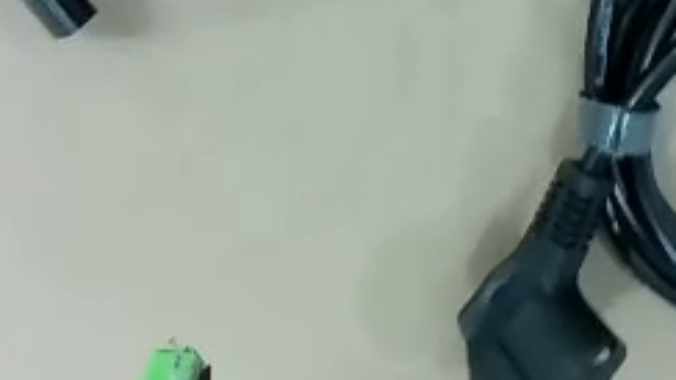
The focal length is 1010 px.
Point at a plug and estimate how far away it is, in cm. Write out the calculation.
Position in the image: (547, 359)
Edge pixels: (460, 325), (592, 309)
Size in the image = √((592 - 460)² + (325 - 309)²) = 133 px
True size ≈ 3.3 cm
Depth = focal length × true size / size in the image = 1010 × 3.3 / 133 = 25.1 cm
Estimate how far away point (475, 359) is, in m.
0.249
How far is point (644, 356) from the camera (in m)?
0.279
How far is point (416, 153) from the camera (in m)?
0.258
